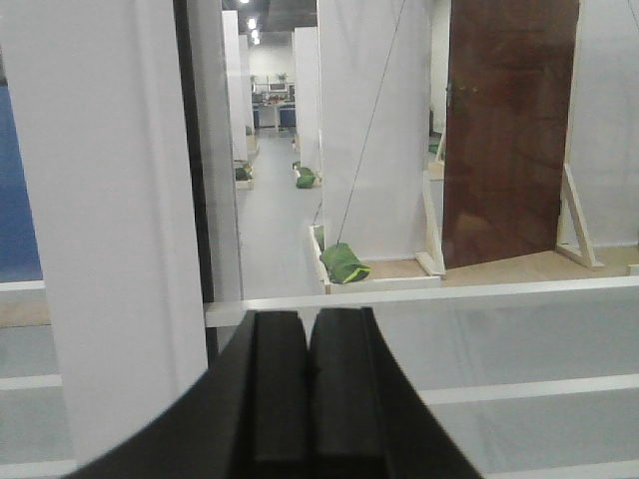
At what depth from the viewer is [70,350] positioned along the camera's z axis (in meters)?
0.276

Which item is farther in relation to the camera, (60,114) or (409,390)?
(60,114)

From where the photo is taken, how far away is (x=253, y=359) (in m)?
0.095

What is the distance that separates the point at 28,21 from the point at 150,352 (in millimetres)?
192

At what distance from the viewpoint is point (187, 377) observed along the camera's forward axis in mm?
306

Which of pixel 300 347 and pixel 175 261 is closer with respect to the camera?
pixel 300 347

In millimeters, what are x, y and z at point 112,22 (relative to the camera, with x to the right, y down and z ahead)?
(-101, -100, 250)

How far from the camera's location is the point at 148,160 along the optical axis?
263 mm

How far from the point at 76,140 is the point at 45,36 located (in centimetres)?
5.3

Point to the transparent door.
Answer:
[518,343]

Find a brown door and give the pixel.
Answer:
[509, 131]

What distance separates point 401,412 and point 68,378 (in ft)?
0.895

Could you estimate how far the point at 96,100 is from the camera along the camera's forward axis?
0.835 feet

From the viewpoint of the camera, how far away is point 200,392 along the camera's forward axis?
0.278 ft

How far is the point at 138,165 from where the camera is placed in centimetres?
26.1

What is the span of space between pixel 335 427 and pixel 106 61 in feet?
0.793

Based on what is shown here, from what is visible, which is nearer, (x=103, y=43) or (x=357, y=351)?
(x=357, y=351)

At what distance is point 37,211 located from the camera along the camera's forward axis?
0.254m

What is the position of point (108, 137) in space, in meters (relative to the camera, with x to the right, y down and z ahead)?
(-0.106, -0.042, 0.255)
